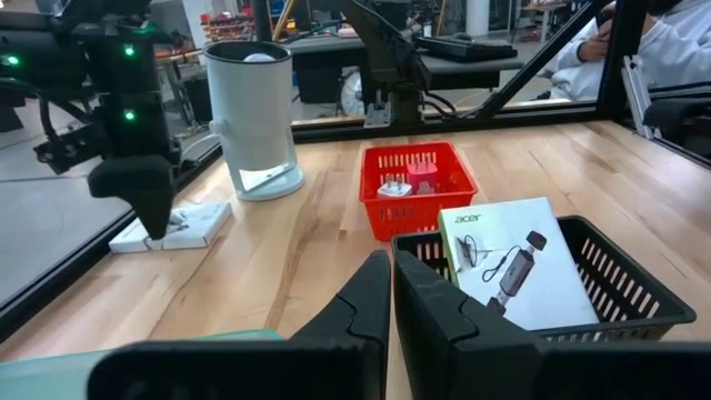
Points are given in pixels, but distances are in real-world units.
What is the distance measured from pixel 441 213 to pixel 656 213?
0.26 m

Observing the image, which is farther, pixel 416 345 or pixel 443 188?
pixel 443 188

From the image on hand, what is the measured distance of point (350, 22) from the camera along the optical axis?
1.850 feet

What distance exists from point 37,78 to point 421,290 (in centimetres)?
36.8

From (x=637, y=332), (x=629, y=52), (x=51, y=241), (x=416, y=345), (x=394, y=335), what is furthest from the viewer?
(x=51, y=241)

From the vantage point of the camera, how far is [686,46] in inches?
41.79

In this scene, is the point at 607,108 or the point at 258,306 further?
the point at 607,108

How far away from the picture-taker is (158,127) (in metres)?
0.35

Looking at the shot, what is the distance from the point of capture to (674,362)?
0.114 ft

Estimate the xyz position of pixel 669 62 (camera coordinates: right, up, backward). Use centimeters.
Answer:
(94.3, 42.7, -108.2)

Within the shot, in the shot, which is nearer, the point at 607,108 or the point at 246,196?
the point at 246,196

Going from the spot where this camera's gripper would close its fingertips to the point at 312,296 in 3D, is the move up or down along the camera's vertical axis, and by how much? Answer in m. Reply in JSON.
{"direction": "down", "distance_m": 0.062}

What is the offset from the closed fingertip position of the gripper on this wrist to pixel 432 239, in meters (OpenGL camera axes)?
(0.047, -0.009, -0.170)

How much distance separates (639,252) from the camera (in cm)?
31.8

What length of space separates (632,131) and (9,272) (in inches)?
105.96

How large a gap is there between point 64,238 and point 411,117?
7.849 feet

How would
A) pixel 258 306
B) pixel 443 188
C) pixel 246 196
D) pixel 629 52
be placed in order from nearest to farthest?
pixel 258 306, pixel 443 188, pixel 246 196, pixel 629 52

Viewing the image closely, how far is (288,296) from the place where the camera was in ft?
1.04

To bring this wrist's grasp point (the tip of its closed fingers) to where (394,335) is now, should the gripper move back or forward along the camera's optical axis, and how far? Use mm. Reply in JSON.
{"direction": "forward", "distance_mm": 155}

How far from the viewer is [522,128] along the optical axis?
64.3 centimetres

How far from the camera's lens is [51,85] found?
0.976ft

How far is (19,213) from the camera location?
8.344 ft

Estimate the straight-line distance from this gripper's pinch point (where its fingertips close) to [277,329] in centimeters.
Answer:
20.5

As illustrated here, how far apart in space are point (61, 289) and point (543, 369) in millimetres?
455

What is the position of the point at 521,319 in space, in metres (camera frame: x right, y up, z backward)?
(0.104, -0.074, -0.228)

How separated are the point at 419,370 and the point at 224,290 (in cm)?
29.6

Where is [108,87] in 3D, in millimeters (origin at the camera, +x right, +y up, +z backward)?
(-225, 104, -320)
